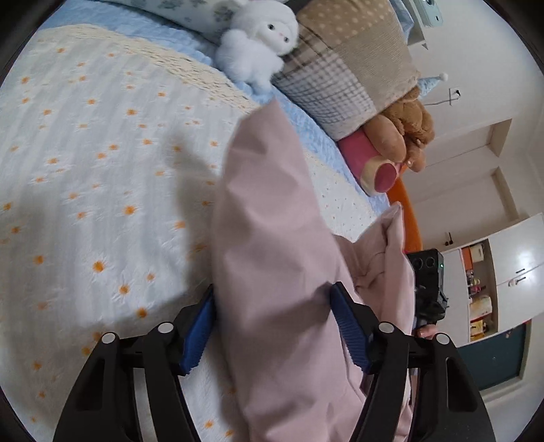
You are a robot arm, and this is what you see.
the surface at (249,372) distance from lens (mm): 97
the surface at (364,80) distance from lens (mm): 317
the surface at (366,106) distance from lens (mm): 395
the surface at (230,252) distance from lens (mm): 104
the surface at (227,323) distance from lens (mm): 103
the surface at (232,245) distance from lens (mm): 105
